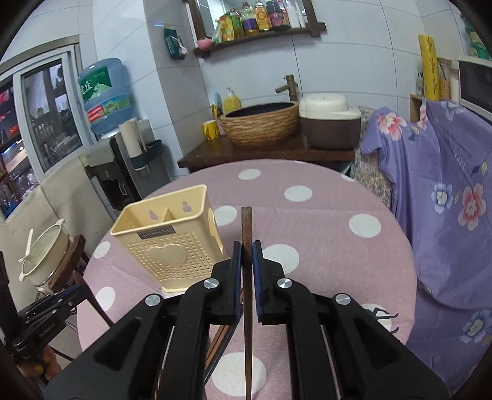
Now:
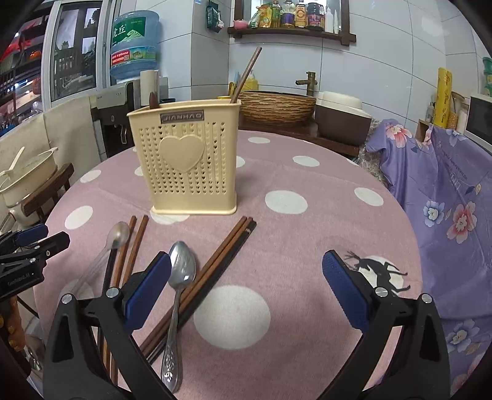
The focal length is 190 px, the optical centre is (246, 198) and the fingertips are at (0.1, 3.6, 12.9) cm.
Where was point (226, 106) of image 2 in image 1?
[190, 219]
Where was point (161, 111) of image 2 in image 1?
[138, 231]
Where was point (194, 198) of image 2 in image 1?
[193, 280]
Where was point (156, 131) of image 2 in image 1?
[140, 244]
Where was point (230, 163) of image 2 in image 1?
[212, 254]
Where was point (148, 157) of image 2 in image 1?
[143, 260]
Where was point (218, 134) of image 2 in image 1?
[192, 240]
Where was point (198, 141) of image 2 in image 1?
[178, 247]
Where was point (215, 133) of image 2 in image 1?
[190, 239]
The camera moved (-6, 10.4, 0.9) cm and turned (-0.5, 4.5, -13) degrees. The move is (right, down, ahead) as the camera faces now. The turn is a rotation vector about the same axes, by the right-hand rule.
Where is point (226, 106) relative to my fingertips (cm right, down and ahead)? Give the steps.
Match in image 1: (190, 219)
Lens distortion: too large to triangulate
Depth: about 18.6 cm
Right of the camera: about -2.2 cm
Down from the camera: about -9.9 cm
Offset = (right, down, depth) - fingertips = (-2.2, -9.9, 18.6) - (0.1, 3.6, 12.9) = (-2.3, -13.5, 5.7) cm
Is that point where the fingertips would close? no
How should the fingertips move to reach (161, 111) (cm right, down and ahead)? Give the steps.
Match in image 1: (138, 231)
Lens distortion: too large to triangulate
Depth: about 18.4 cm
Right of the camera: about -9.7 cm
Down from the camera: about -9.9 cm
Offset = (right, down, depth) - fingertips = (-9.7, -9.9, 18.4) - (0.1, 3.6, 12.9) = (-9.8, -13.5, 5.5) cm
Is that point where the fingertips would close? no
